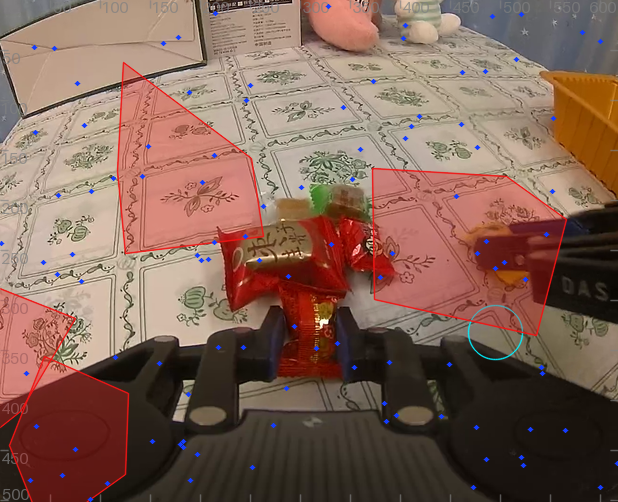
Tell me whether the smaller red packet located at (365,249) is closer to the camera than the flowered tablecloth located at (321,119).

yes

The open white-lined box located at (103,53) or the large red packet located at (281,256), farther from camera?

the open white-lined box

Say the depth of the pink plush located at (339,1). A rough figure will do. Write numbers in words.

three hundred eighty-seven millimetres

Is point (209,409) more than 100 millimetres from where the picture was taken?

no

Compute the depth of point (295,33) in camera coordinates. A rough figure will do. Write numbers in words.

four hundred nineteen millimetres

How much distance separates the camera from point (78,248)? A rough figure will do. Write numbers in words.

two hundred six millimetres

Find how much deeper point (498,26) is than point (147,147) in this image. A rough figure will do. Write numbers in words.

three hundred ninety-one millimetres

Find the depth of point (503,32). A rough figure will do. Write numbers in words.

six hundred seventy-four millimetres

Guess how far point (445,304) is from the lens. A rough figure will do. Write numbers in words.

one hundred eighty-two millimetres

